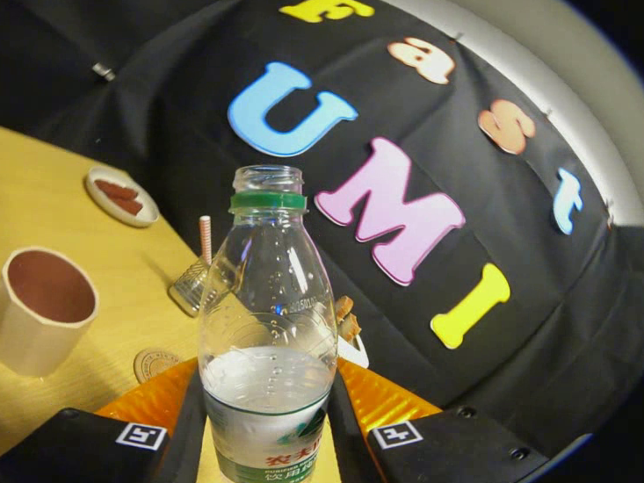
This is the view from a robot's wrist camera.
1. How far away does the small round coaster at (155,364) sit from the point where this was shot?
25.0 centimetres
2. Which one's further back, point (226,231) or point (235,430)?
point (226,231)
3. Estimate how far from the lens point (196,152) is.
71.2 centimetres
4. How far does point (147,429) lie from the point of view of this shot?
5.5 centimetres
